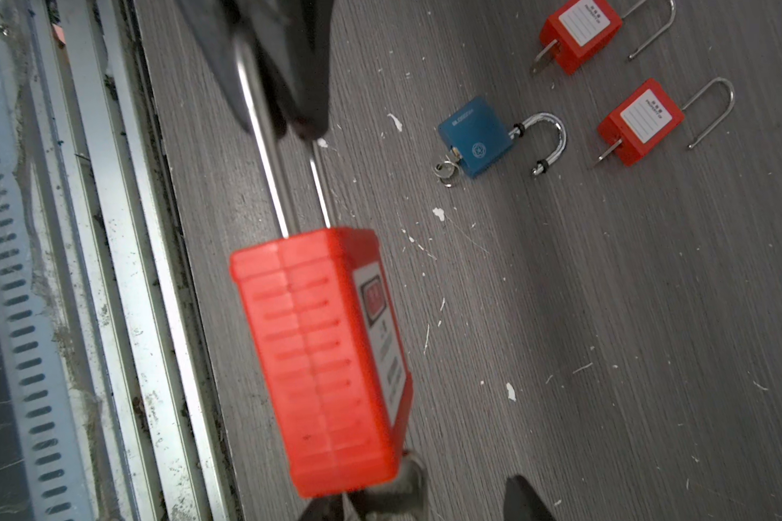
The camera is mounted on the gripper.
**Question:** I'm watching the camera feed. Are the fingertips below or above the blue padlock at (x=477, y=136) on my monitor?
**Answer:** below

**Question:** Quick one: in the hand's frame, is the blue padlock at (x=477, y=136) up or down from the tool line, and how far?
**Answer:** up by 6.0 cm

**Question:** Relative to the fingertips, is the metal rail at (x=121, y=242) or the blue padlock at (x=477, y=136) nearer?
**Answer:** the blue padlock

